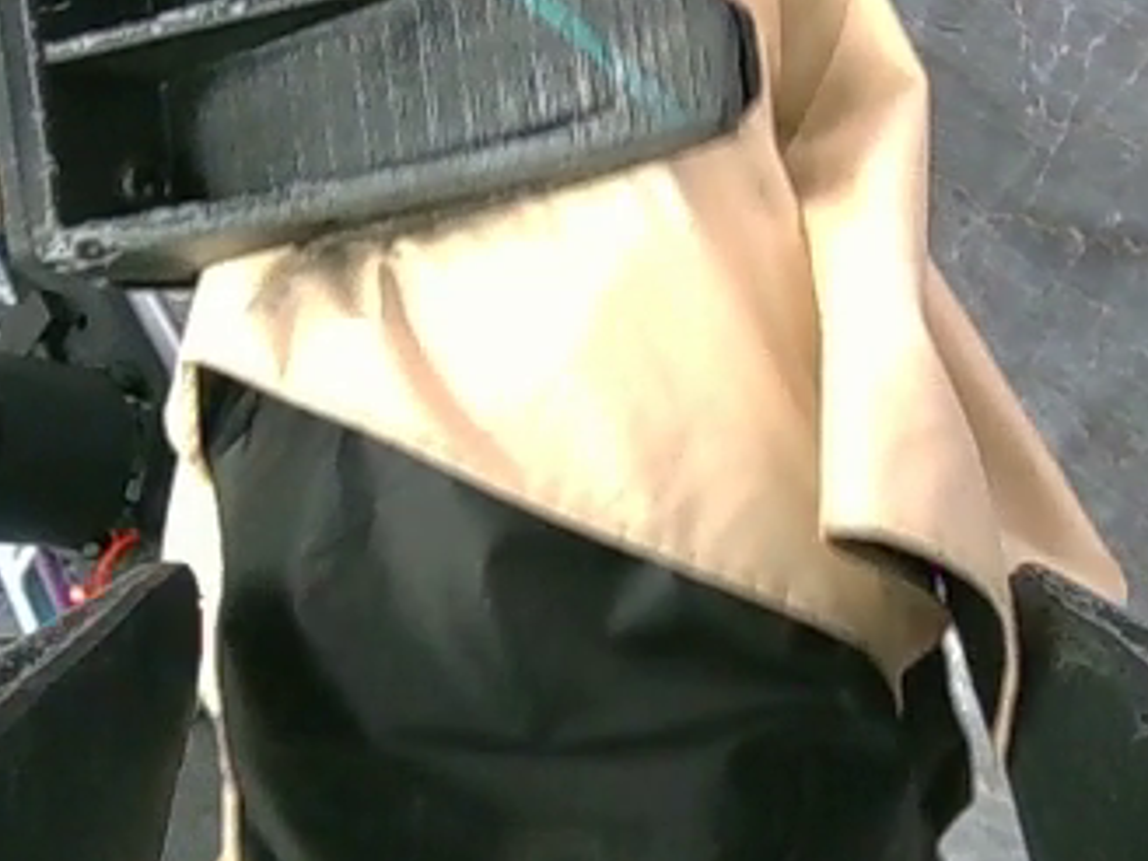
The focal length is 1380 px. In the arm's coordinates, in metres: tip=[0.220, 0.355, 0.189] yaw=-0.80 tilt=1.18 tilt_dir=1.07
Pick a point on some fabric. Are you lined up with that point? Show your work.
Fabric: pixel (705, 358)
Spot straight below the gripper: (590, 597)
Gap right in the picture ≈ 0.021 m
Gap up in the picture ≈ 0.022 m
Picture right, in the arm's axes = (cos(yaw), sin(yaw)) = (cos(-0.80), sin(-0.80)) = (0.697, -0.717)
Picture up, in the arm's axes = (-sin(yaw), cos(yaw)) = (0.717, 0.697)
Move = gap right × picture right + gap up × picture up = 0.021 × (0.697, -0.717) + 0.022 × (0.717, 0.697) = (0.030, 0.000) m
Target = tip + move = (0.220, 0.355) + (0.030, 0.000) = (0.250, 0.355) m
Distance to move = √(0.030² + 0.000²) = 0.030 m
Lined up (within 0.02 m)? 0.030 ≥ 0.02, so no
